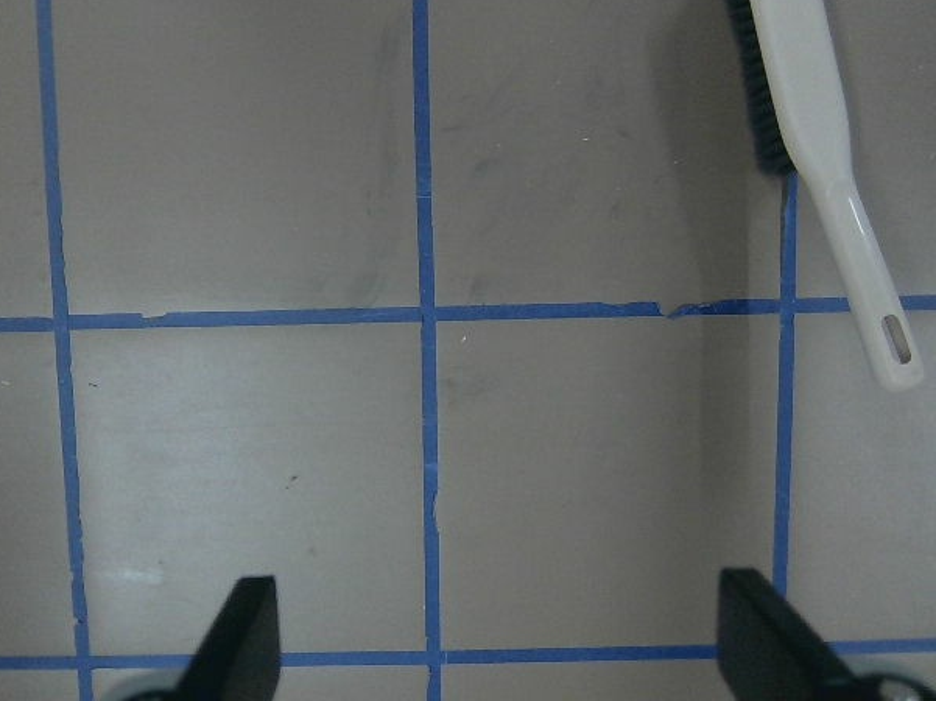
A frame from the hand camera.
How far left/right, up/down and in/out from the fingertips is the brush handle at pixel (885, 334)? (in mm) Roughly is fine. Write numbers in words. two hundred thirty-one millimetres to the right, thirty-three millimetres up and two hundred thirty-eight millimetres forward
